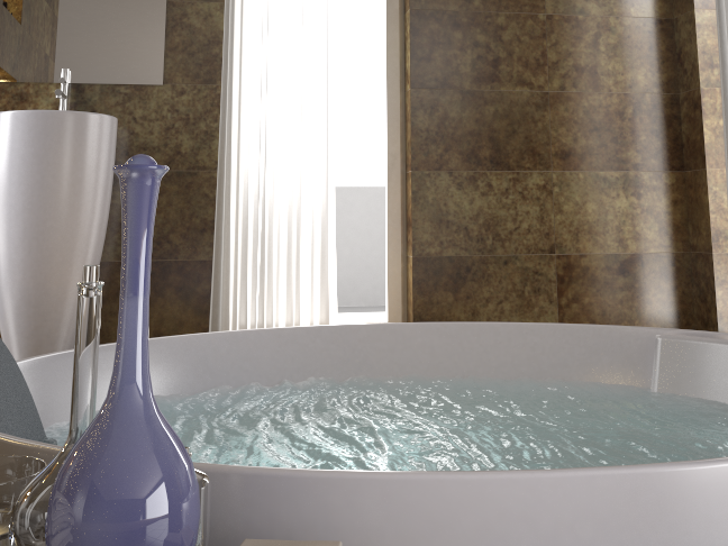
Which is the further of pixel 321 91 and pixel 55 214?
pixel 321 91

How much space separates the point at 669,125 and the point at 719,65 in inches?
20.0

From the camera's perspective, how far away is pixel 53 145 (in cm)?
354

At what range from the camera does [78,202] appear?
11.8 feet

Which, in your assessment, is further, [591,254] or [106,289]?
[591,254]

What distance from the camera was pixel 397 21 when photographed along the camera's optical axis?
4.26 meters

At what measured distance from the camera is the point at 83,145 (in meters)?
3.59

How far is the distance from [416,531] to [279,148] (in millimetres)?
3087

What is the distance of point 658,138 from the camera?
14.3 ft

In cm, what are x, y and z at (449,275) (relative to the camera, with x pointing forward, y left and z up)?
(423, -36, -1)

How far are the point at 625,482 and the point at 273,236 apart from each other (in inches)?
120

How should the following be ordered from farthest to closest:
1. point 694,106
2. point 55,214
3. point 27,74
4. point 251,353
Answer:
point 694,106 → point 27,74 → point 55,214 → point 251,353

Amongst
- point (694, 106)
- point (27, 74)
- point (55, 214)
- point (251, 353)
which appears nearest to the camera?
point (251, 353)

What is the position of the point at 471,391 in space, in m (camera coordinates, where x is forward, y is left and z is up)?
(2.47, -0.26, -0.27)

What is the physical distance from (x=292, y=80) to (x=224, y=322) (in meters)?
1.01

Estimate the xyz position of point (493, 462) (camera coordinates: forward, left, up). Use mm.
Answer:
(1721, -215, -301)

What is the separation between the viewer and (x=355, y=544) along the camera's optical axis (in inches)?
44.0

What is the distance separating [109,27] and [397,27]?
1.24m

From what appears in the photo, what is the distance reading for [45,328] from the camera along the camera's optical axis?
365cm

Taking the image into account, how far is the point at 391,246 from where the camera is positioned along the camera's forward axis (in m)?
4.29

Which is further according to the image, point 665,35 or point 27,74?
point 665,35

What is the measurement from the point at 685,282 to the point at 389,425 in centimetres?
273

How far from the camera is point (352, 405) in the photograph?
2294 mm
